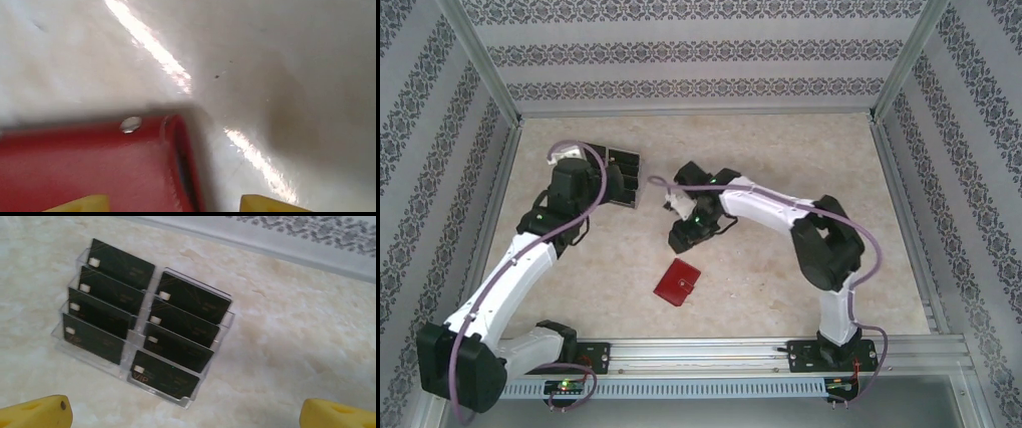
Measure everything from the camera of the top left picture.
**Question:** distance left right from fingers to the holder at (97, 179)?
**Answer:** Left by 2.8 centimeters

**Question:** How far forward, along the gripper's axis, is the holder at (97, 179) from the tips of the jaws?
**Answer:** 2.7 centimeters

